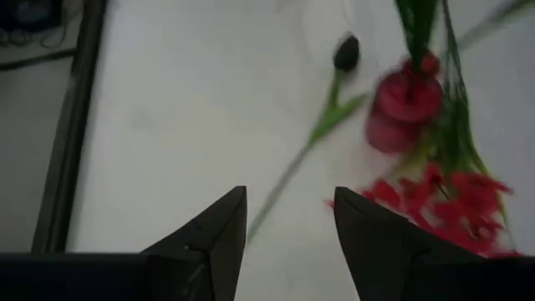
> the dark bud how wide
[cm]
3.1
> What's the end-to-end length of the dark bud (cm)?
4.6
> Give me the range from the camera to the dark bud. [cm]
34.1
